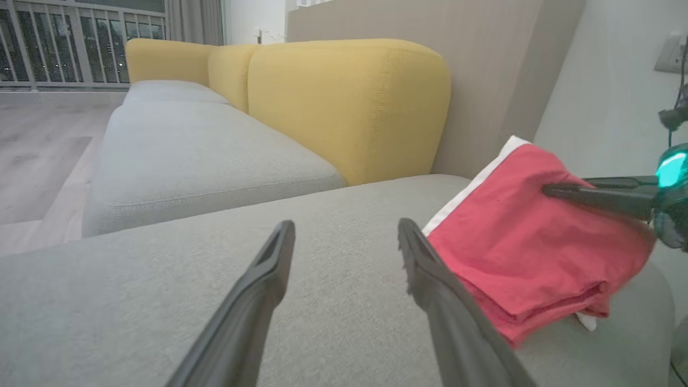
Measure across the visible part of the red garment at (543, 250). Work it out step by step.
Physical span ≈ 18.9 cm
Endpoints: (473, 180), (608, 314)
Span in the image = √((608 − 473)² + (314 − 180)²) = 190 px
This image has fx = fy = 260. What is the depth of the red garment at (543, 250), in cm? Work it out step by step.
Distance from the camera = focal length × physical span / span in the image = 260 × 18.9 / 190 = 25.9 cm
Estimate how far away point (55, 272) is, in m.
0.246
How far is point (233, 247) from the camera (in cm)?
30.5
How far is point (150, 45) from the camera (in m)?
2.145
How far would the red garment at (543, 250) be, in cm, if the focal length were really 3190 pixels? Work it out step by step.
Distance from the camera = focal length × physical span / span in the image = 3190 × 18.9 / 190 = 317.3 cm
